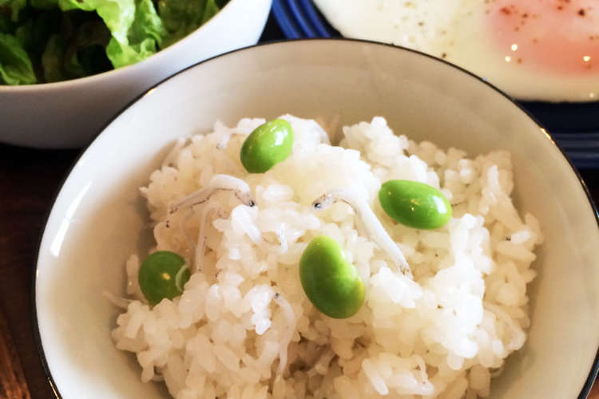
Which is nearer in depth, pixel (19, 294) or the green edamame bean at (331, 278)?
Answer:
green edamame bean at (331, 278)
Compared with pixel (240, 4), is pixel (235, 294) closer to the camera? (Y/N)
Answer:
Y.
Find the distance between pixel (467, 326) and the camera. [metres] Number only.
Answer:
0.172
